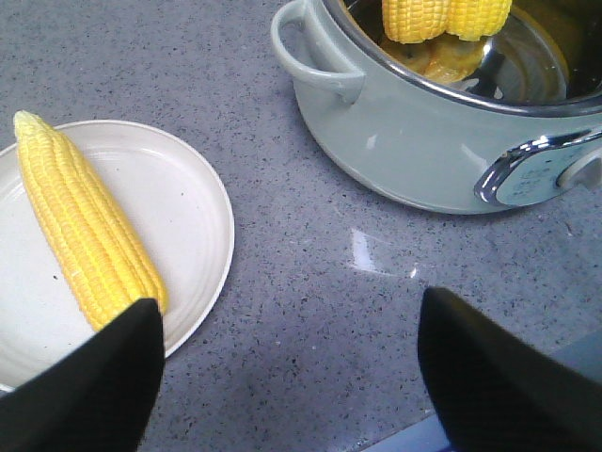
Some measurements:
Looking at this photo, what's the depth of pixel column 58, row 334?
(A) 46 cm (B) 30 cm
(B) 30 cm
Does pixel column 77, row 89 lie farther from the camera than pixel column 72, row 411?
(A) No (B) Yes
(B) Yes
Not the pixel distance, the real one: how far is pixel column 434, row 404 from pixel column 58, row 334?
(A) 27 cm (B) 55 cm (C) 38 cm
(A) 27 cm
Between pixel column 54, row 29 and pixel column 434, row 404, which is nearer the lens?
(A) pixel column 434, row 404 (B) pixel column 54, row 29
(A) pixel column 434, row 404
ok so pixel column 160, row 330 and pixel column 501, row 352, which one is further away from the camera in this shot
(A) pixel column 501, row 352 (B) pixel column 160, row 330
(B) pixel column 160, row 330
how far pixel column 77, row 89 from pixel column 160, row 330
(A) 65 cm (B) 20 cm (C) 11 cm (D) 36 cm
(D) 36 cm
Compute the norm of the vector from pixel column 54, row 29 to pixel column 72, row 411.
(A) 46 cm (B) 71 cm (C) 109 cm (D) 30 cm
(A) 46 cm
